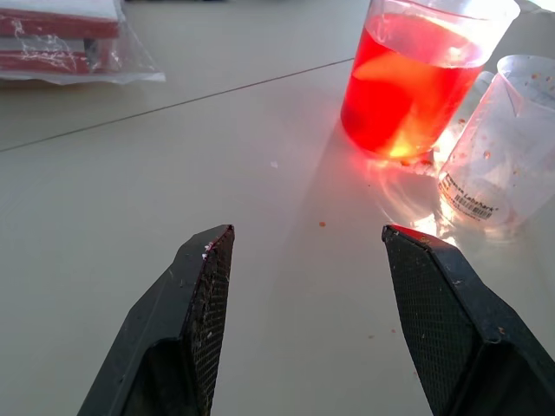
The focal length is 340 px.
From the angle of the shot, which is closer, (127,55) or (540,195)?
(540,195)

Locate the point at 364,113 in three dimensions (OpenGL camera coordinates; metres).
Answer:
(0.066, 0.073, -0.259)

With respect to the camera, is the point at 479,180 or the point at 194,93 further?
the point at 194,93

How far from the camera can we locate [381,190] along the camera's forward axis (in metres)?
0.249

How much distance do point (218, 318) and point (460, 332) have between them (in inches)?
1.96

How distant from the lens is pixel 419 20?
208 mm

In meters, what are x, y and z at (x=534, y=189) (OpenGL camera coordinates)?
(0.161, 0.013, -0.212)

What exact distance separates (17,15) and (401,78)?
0.268m

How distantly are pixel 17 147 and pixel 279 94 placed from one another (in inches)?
8.07

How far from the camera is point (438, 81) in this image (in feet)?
0.731

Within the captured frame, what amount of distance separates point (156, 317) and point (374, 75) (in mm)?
229

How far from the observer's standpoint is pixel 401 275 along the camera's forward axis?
0.293 feet

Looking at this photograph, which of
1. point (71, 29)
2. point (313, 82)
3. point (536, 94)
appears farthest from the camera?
point (313, 82)

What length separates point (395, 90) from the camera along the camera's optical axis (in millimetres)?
235

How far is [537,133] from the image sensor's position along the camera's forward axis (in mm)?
187

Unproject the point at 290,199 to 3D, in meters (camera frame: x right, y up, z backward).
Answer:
(0.009, 0.006, -0.229)

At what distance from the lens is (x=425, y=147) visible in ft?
0.878

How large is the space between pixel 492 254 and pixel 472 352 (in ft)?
0.638

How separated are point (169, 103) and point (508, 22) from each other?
0.799ft

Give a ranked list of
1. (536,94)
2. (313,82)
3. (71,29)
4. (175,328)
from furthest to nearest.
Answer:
1. (313,82)
2. (71,29)
3. (536,94)
4. (175,328)

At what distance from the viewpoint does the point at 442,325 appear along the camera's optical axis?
0.069 m

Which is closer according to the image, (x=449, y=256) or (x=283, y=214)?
(x=449, y=256)

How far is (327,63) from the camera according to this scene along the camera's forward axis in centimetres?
36.7
